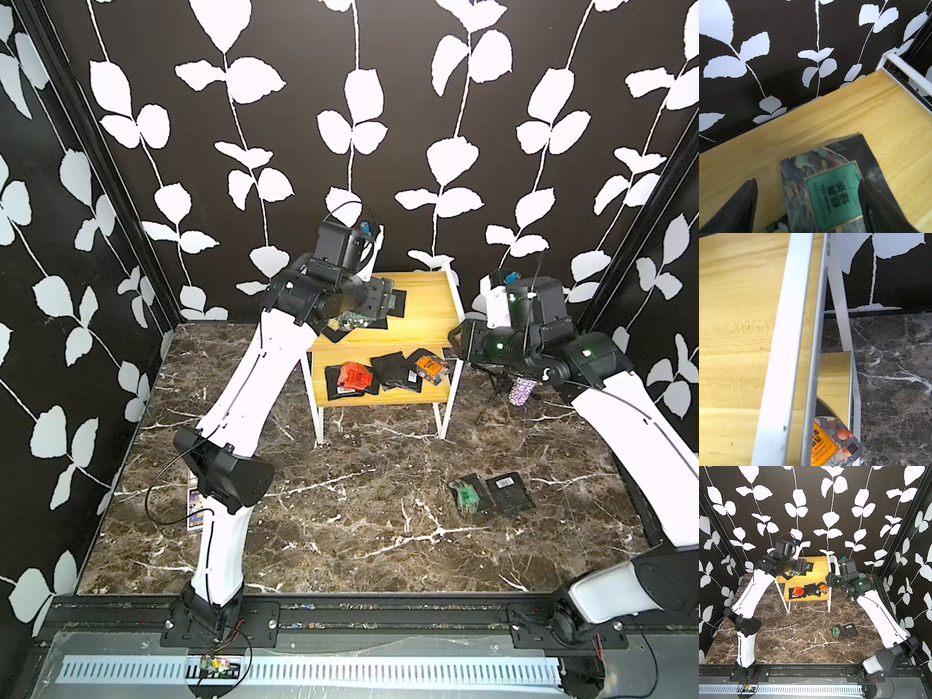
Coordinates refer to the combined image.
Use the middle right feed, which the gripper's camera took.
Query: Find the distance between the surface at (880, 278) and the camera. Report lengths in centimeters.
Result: Roughly 51.6 cm.
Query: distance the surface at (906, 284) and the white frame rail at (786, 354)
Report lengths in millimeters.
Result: Roughly 474 mm.
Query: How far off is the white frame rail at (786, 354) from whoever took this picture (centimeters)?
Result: Roughly 9.3 cm.
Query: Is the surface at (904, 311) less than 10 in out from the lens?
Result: No.
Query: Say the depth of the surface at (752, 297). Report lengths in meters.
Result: Roughly 0.150 m.
